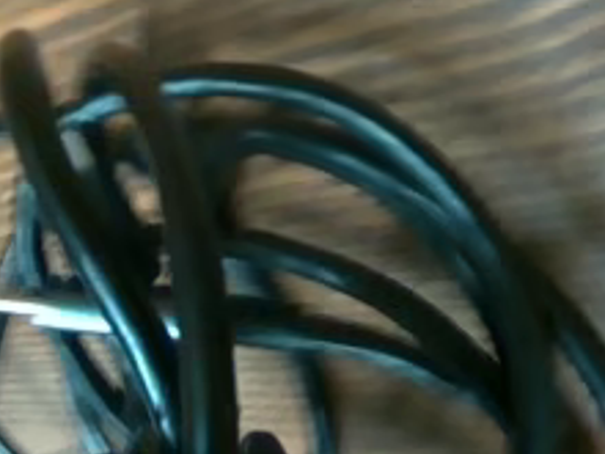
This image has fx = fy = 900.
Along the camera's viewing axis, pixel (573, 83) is 0.108 meters out.
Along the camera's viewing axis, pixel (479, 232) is 0.116 meters out.
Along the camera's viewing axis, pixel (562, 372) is 0.130 meters out.
